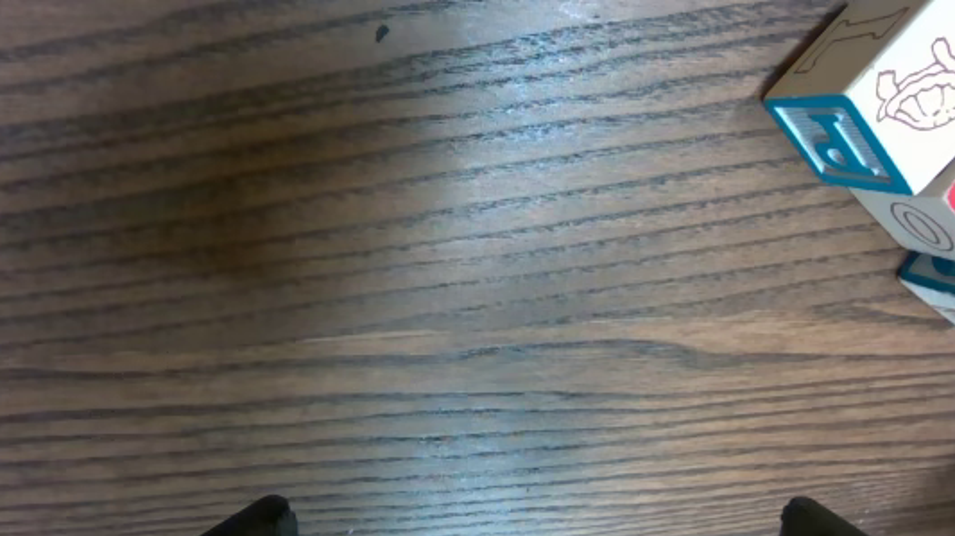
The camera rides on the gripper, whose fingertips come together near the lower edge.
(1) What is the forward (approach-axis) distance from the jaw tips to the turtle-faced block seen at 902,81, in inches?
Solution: 2.1 in.
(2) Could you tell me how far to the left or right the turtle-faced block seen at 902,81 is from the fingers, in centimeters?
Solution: 7.5 cm to the right.
